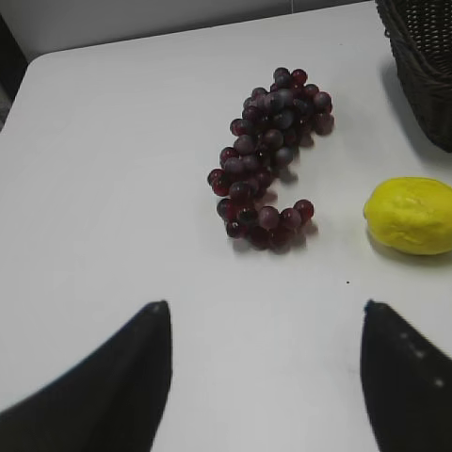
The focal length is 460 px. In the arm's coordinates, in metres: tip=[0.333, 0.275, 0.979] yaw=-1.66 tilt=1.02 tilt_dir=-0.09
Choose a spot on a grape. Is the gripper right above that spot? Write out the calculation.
Grape: at (266, 155)
Spot straight below the gripper: below the image
Error right in the image: about 0.006 m
Error up in the image: about 0.310 m
Image right, in the arm's axes = (cos(yaw), sin(yaw)) = (cos(-1.66), sin(-1.66)) = (-0.089, -0.996)
Image up, in the arm's axes = (-sin(yaw), cos(yaw)) = (0.996, -0.089)
Move = error right * image right + error up * image up = 0.006 * (-0.089, -0.996) + 0.310 * (0.996, -0.089) = (0.308, -0.034) m
Target = tip + move = (0.333, 0.275) + (0.308, -0.034) = (0.641, 0.241) m
Distance to move = sqrt(0.308^2 + (-0.034)^2) = 0.310 m
Lined up (within 0.02 m)? 0.310 >= 0.02, so no
